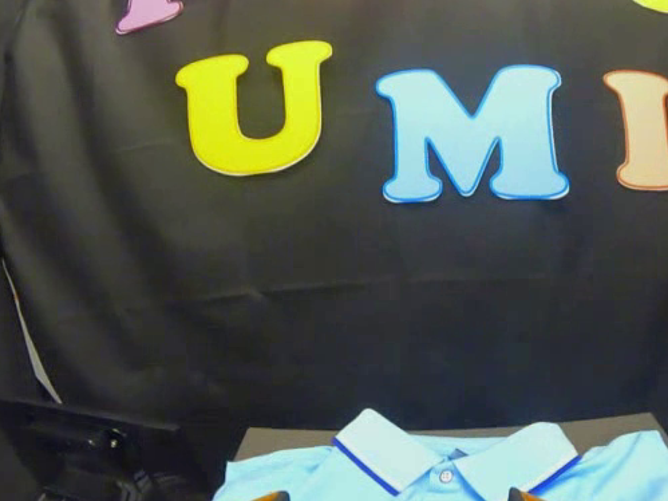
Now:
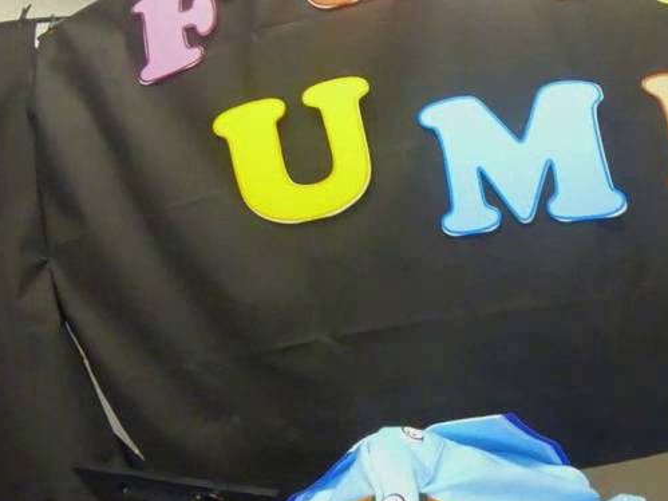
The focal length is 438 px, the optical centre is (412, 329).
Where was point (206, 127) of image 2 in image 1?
[169, 78]
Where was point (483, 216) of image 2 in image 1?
[425, 185]
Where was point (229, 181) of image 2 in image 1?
[182, 130]
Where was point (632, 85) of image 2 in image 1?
[594, 77]
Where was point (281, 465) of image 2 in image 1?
[191, 415]
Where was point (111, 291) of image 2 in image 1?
[52, 232]
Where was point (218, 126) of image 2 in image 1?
[181, 77]
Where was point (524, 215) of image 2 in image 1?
[465, 188]
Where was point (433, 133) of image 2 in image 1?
[387, 101]
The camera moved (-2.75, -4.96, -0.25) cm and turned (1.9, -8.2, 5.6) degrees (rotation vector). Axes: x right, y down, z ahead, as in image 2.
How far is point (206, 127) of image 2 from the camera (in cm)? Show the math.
Same point in image 1: (169, 78)
Lens distortion: too large to triangulate
Depth ≈ 77.1 cm
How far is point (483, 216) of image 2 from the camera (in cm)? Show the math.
Same point in image 1: (425, 185)
Lens distortion: too large to triangulate
Depth ≈ 81.2 cm
